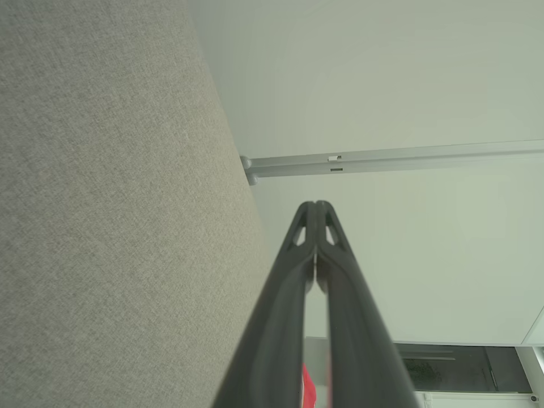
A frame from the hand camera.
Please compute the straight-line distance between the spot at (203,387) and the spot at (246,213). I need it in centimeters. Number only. 23.1
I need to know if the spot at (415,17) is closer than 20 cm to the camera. no
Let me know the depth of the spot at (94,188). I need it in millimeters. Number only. 201
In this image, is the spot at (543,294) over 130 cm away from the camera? no
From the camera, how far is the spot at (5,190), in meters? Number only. 0.154
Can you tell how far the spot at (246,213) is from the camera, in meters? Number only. 0.446
